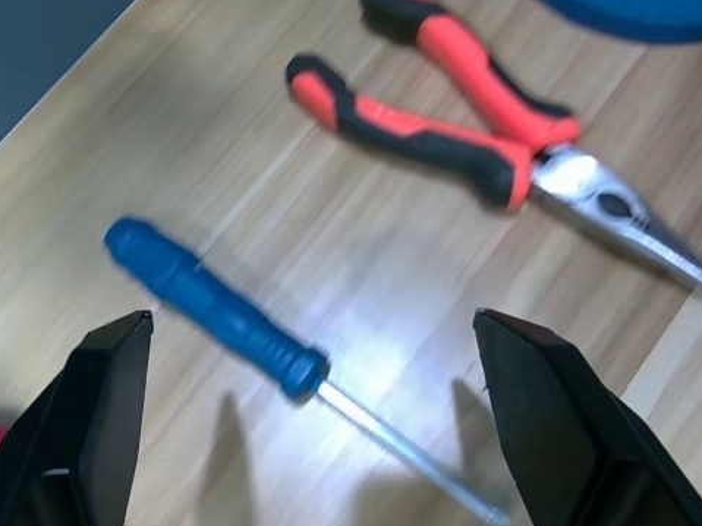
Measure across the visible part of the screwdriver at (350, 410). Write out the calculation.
True size ≈ 16.2 cm
Endpoints: (112, 225), (499, 525)
Size in pixels = √((499 - 112)² + (525 - 225)²) = 490 px
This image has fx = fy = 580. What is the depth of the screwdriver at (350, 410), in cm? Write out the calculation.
Depth = focal length · true size / size in pixels = 580 · 16.2 / 490 = 19.2 cm
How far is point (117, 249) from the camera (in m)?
0.198
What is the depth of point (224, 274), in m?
0.219
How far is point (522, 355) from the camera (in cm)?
10.9
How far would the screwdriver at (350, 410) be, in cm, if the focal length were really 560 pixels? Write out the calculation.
Depth = focal length · true size / size in pixels = 560 · 16.2 / 490 = 18.5 cm
